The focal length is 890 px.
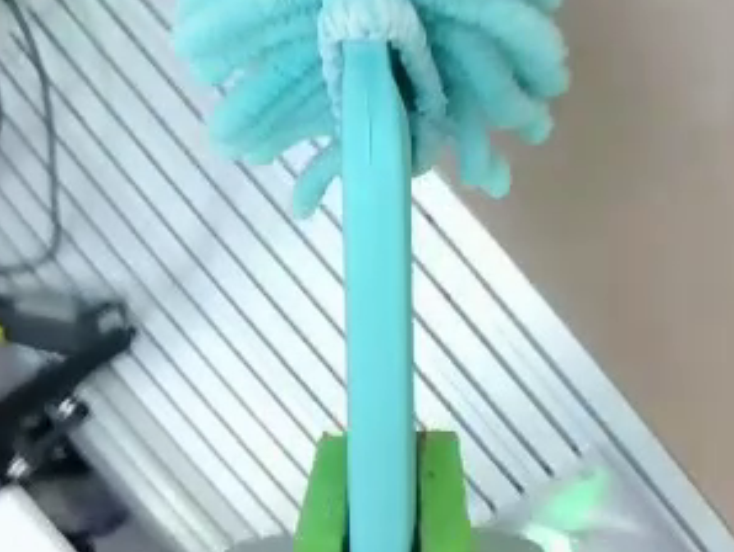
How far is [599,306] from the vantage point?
49.6cm

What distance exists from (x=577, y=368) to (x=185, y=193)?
13.51 inches

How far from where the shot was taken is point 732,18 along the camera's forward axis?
427 millimetres

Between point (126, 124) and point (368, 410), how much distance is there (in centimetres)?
64.8

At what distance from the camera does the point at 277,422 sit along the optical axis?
75.7cm

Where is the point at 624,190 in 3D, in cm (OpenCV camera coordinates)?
(14.2, -4.6, 47.3)

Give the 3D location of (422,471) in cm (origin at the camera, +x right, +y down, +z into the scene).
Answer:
(0.8, 2.9, 12.8)

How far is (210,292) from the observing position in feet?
2.424

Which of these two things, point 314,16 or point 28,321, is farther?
point 28,321

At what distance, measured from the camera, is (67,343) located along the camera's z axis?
0.745 m

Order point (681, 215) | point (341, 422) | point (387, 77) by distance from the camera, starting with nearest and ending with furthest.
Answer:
1. point (387, 77)
2. point (681, 215)
3. point (341, 422)

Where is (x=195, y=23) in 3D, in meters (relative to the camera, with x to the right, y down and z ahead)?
(-0.025, -0.037, 0.126)

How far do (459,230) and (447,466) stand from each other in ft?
1.767

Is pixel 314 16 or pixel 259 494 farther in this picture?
pixel 259 494

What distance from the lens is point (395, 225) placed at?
0.385 feet

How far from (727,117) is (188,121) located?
0.425 m

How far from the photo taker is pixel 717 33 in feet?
1.416

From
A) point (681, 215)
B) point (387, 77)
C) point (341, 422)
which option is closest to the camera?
point (387, 77)

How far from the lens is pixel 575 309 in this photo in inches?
19.74

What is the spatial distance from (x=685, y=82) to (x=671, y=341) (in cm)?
14.6

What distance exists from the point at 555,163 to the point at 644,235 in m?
0.064

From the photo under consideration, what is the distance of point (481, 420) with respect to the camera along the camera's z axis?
697 mm

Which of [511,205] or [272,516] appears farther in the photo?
[272,516]
